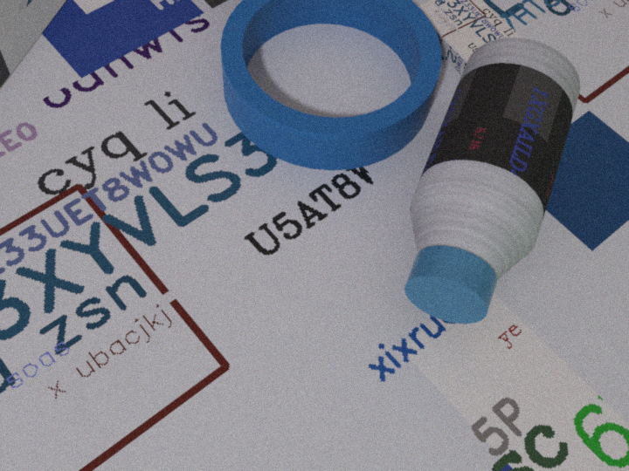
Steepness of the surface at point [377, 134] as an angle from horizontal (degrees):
89
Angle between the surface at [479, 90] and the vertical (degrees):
52
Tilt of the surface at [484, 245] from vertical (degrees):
56
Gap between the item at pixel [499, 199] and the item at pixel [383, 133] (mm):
9
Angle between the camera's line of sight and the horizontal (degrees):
59
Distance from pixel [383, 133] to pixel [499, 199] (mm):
65
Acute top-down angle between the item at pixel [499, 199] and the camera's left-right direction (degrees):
68
